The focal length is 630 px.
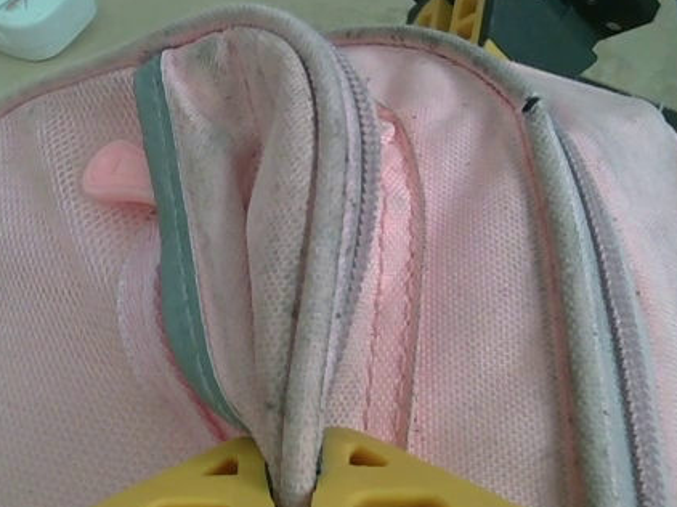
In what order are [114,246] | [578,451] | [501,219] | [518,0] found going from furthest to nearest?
1. [518,0]
2. [114,246]
3. [501,219]
4. [578,451]

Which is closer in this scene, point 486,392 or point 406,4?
point 486,392

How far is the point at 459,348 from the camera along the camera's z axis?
0.12 metres

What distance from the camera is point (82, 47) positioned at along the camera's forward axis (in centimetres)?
50.2

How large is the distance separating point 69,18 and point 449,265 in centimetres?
47.3

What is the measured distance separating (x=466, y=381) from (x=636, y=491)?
0.03m

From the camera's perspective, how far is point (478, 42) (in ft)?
0.77

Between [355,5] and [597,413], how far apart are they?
0.53 meters

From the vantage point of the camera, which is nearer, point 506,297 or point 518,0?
point 506,297

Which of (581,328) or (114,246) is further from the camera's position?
(114,246)

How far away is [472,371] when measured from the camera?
0.12 m

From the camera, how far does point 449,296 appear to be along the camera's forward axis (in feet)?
0.42

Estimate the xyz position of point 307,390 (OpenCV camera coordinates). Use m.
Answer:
(-0.004, 0.019, 0.087)

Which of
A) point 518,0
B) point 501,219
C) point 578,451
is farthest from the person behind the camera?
point 518,0

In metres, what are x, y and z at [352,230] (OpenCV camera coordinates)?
(0.002, -0.004, 0.099)

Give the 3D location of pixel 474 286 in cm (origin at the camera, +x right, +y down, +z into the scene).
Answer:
(2.7, 0.6, 12.7)

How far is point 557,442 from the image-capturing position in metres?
0.11

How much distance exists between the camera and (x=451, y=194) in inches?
5.38

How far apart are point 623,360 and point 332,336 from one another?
5.8cm

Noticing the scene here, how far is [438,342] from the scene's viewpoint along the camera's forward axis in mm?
123

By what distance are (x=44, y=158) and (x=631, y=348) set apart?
0.493 ft

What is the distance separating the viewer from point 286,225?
10.0cm

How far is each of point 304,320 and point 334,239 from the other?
13 millimetres
